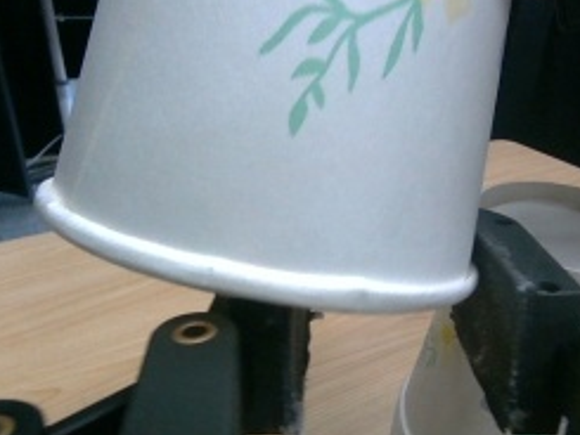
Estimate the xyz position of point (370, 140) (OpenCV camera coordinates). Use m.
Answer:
(0.013, -0.012, 0.081)

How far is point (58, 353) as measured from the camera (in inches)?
13.21

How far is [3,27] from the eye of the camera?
1.41 metres

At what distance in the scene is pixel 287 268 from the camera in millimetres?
81

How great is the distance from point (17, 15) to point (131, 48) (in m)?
1.65

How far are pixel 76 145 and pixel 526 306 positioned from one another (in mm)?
77

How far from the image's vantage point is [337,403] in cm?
30.0

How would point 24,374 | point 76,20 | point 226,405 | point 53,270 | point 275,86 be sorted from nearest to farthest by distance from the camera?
point 226,405
point 275,86
point 24,374
point 53,270
point 76,20

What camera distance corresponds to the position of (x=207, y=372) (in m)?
0.06

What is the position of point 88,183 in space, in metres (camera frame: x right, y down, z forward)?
(-0.033, -0.006, 0.087)

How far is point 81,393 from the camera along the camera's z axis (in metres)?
0.31

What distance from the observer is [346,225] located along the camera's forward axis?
8.1 centimetres

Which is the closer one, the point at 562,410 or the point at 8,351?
the point at 562,410

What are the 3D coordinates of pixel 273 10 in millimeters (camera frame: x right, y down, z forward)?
(-2, -30, 77)

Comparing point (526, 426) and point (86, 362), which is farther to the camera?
point (86, 362)

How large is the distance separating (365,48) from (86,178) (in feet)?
0.16

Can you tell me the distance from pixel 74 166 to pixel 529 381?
0.08m

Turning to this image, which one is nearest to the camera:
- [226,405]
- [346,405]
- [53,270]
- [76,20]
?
[226,405]

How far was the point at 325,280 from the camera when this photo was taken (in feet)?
0.27

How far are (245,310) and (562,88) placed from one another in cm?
148.9

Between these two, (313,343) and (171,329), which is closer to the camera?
(171,329)

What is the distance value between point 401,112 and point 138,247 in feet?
0.15

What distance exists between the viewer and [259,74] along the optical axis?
0.08 meters
